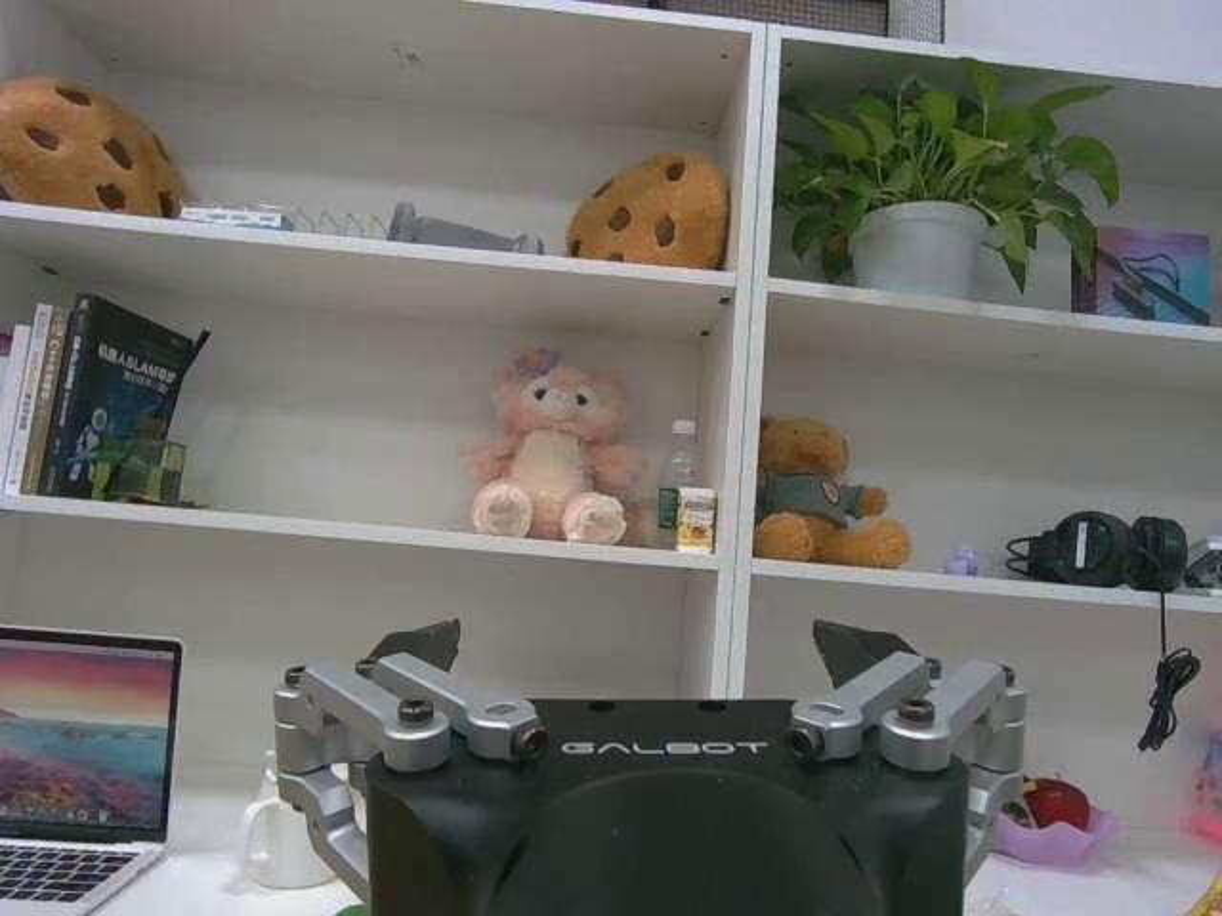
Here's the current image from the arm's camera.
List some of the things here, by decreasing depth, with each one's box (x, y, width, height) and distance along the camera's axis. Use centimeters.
1. purple box: [1073, 227, 139, 99]; 102.8 cm
2. cookie shaped pillow: [567, 155, 162, 114]; 100.0 cm
3. plastic bottle: [657, 420, 42, 130]; 99.7 cm
4. brown teddy bear: [754, 418, 157, 151]; 99.7 cm
5. book: [40, 294, 155, 204]; 98.4 cm
6. pink plush toy: [470, 349, 173, 195]; 97.1 cm
7. red apple: [1025, 779, 65, 51]; 95.6 cm
8. potted green plant: [777, 59, 342, 239]; 94.6 cm
9. black headphones: [1006, 511, 182, 82]; 94.5 cm
10. cookie shaped pillow: [0, 78, 185, 140]; 92.3 cm
11. book: [21, 307, 50, 187]; 91.1 cm
12. purple bowl: [997, 807, 124, 59]; 89.4 cm
13. silver laptop: [0, 628, 181, 288]; 72.1 cm
14. white mug: [239, 784, 95, 105]; 68.3 cm

